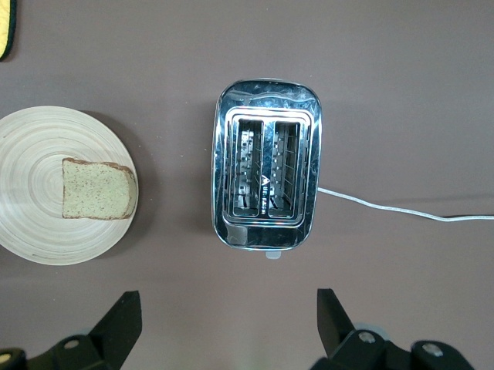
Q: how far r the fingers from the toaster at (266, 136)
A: 29 centimeters.
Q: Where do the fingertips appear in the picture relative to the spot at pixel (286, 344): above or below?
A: Above.
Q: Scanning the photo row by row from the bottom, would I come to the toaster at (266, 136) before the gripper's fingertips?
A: No.
